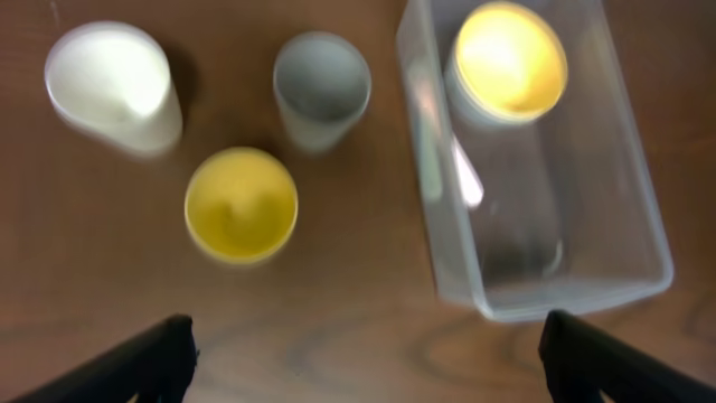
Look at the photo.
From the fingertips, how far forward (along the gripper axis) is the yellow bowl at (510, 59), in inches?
About 13.9 inches along the axis.
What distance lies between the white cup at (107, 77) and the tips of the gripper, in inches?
Distance is 12.1 inches.
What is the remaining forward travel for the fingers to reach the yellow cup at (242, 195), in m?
0.222 metres more.
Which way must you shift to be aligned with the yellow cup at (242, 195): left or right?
It's left for the yellow cup at (242, 195).
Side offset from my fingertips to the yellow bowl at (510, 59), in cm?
About 16.4 centimetres right.
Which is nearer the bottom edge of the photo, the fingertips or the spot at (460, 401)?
The spot at (460, 401) is closer to the bottom edge than the fingertips.
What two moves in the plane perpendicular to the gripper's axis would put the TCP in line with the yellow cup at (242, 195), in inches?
The gripper should go 4.1 inches left and 2.6 inches down.
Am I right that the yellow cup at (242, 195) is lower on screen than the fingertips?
No.
